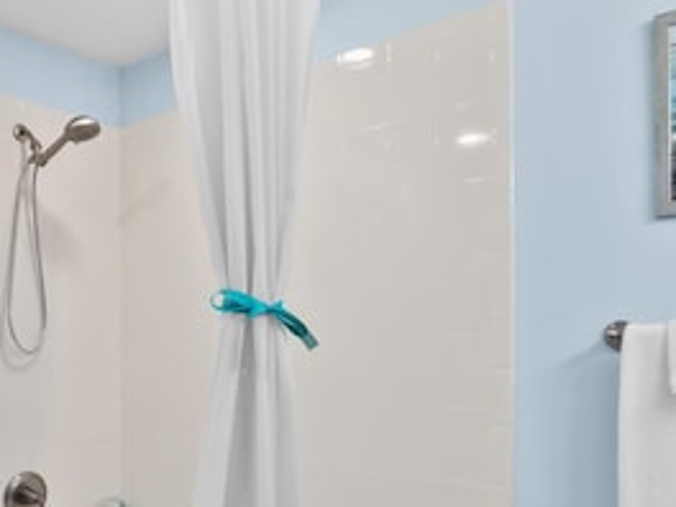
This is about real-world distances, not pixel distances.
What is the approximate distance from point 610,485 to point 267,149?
111cm

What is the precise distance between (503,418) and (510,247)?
1.43 ft

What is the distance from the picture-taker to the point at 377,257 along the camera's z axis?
2.06 meters

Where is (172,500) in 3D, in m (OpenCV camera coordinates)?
(-0.61, 0.92, 2.46)

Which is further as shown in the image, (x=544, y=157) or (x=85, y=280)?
(x=85, y=280)

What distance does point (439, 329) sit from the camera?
6.40 ft

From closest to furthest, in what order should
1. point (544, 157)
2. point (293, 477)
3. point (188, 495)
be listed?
point (293, 477) → point (544, 157) → point (188, 495)

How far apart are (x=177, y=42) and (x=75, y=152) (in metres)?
1.30

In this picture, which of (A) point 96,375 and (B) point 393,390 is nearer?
(B) point 393,390

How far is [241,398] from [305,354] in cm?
72

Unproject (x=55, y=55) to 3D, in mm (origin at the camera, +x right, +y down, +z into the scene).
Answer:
(-1062, -724, 2644)

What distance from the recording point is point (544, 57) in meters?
1.92

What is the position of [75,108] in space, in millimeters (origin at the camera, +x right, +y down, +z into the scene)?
(-1012, -540, 2696)

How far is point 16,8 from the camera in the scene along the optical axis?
2382 millimetres

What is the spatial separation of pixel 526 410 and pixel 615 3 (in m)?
0.98

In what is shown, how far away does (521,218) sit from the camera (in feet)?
6.21

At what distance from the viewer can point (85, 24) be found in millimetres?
2510

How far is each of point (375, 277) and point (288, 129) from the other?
2.28 feet

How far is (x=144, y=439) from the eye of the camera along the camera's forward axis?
258 cm

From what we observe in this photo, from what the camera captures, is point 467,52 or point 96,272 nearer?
point 467,52

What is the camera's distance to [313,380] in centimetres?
210

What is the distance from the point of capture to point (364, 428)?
201cm

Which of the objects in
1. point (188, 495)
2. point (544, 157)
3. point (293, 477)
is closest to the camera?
point (293, 477)
